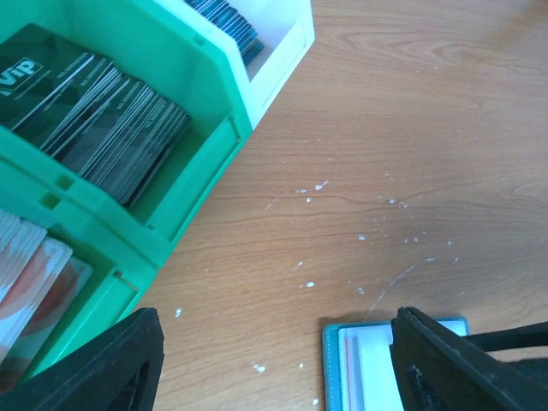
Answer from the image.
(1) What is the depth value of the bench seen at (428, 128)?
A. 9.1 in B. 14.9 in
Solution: B.
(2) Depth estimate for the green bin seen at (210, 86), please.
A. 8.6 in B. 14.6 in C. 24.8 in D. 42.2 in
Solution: A.
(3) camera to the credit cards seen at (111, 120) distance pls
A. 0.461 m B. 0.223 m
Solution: B.
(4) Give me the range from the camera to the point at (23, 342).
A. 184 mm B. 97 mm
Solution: A.
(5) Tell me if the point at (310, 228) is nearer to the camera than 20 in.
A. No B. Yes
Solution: B.
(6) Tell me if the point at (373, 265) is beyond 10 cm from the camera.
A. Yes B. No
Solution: A.
